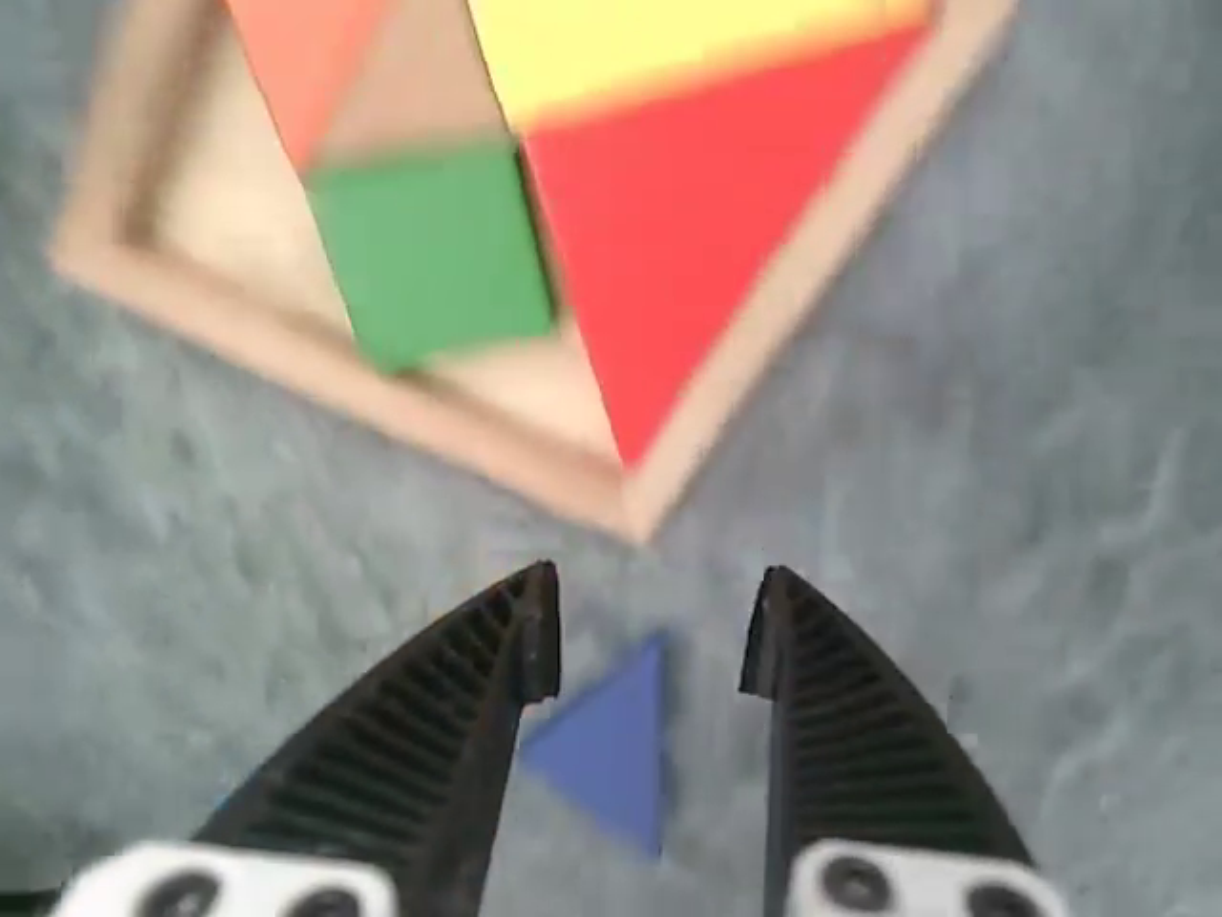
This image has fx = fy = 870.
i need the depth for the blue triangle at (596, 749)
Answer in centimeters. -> The distance from the camera to the blue triangle at (596, 749) is 20 centimetres.
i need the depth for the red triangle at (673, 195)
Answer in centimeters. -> The distance from the camera to the red triangle at (673, 195) is 15 centimetres.
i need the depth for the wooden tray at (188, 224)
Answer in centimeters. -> The distance from the camera to the wooden tray at (188, 224) is 16 centimetres.
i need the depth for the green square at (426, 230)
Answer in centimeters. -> The distance from the camera to the green square at (426, 230) is 15 centimetres.
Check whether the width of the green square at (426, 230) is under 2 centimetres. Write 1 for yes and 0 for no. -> 0
